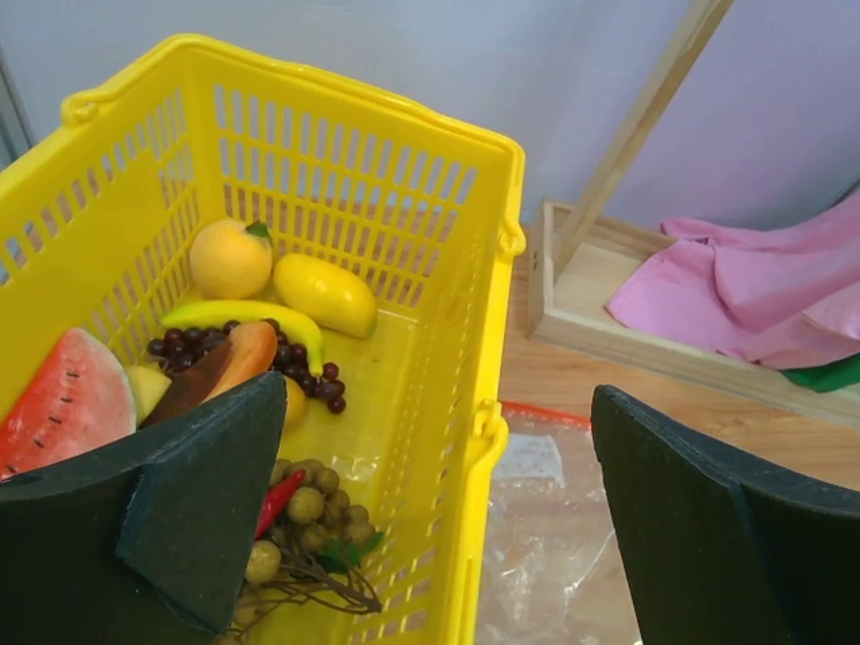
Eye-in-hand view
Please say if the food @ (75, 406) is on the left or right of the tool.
left
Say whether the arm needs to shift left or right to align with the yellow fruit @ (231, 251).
left
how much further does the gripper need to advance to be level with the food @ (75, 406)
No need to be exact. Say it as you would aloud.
four inches
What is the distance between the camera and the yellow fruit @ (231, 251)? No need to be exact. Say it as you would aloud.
twenty inches
